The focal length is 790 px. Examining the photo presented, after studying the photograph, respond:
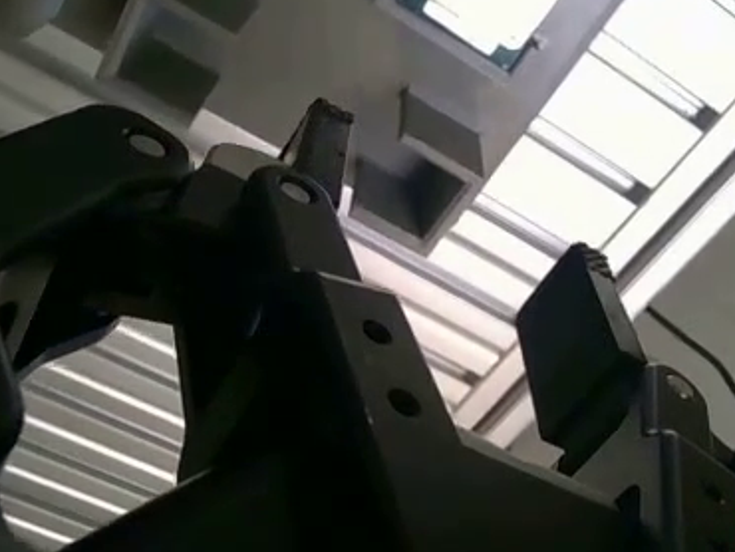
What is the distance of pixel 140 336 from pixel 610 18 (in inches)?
9.68

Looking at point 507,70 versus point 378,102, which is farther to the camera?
point 378,102

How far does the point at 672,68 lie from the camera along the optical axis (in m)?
0.283

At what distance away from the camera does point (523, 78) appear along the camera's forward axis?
0.281m

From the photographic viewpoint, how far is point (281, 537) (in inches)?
2.86

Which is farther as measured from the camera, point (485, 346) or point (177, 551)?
point (485, 346)

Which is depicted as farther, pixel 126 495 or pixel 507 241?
pixel 126 495

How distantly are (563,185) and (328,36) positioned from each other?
0.364 ft

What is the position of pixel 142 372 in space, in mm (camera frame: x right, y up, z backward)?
(-106, -45, -381)

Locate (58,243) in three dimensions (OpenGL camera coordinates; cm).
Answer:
(-3.4, 0.4, -8.9)

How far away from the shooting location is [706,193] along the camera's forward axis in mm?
314

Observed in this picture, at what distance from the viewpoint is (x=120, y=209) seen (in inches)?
3.84

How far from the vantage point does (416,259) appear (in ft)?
1.106

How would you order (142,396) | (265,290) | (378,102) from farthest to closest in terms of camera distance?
(142,396)
(378,102)
(265,290)

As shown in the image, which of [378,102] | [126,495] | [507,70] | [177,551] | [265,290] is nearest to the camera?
[177,551]

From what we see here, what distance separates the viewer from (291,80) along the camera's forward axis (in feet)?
0.948

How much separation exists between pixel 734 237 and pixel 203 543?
1359mm

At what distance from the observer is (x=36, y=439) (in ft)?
1.350

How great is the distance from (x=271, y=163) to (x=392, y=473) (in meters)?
0.066

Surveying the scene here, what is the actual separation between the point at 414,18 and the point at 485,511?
0.711 feet

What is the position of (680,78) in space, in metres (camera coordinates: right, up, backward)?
(0.118, 0.074, -0.285)

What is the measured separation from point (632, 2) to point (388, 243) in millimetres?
135

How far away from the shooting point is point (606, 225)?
323 mm
